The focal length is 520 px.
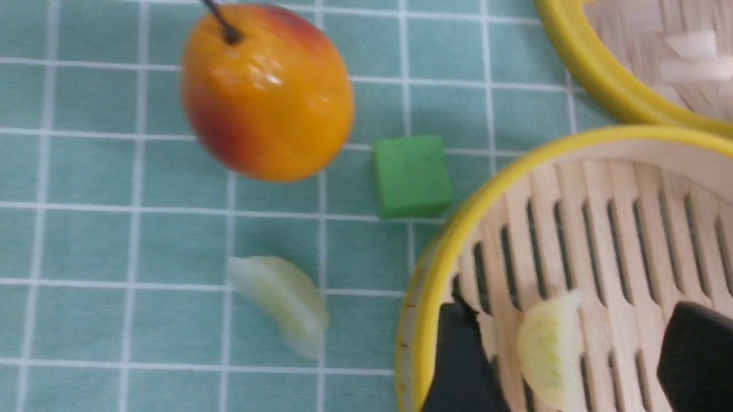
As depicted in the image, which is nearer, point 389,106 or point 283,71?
point 283,71

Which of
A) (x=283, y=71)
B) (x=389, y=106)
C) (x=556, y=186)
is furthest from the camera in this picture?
(x=389, y=106)

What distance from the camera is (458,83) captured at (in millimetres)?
289

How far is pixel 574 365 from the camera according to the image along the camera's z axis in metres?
0.225

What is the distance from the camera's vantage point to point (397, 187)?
24.3 centimetres

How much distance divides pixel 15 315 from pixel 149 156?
99mm

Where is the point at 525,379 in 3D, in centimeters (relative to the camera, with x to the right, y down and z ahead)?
(7.0, 7.5, 23.3)

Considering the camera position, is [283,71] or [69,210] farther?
[69,210]

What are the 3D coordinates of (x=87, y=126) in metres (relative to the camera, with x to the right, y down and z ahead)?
(-0.146, -0.045, 0.270)

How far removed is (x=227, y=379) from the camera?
0.835ft

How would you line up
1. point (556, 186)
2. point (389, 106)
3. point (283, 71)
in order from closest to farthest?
point (283, 71) → point (556, 186) → point (389, 106)

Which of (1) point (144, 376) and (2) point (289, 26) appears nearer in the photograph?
(2) point (289, 26)

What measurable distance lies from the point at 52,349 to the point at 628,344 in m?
0.271

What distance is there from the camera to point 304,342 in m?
0.253

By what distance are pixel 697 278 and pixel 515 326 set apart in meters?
0.093

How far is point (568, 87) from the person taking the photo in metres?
0.289

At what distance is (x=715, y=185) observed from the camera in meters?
0.242

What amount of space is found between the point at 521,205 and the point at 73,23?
253mm

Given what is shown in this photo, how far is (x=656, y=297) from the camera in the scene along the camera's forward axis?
249mm

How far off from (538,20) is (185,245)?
9.10 inches

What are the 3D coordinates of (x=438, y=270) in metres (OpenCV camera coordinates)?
(0.028, 0.024, 0.213)

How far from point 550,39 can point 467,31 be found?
0.047 m

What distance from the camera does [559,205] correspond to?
0.819ft
